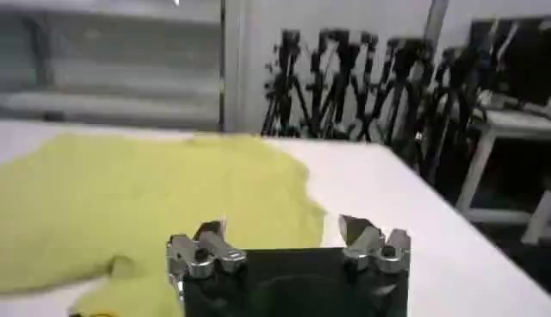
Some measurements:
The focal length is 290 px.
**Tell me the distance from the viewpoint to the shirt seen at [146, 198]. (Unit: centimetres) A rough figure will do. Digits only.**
40

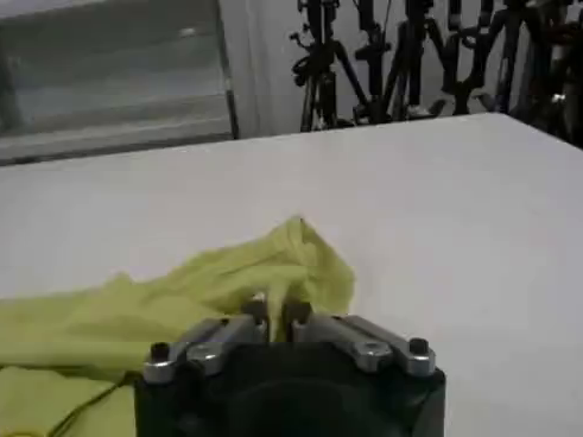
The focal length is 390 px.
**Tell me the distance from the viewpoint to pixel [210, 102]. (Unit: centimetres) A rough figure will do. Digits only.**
130

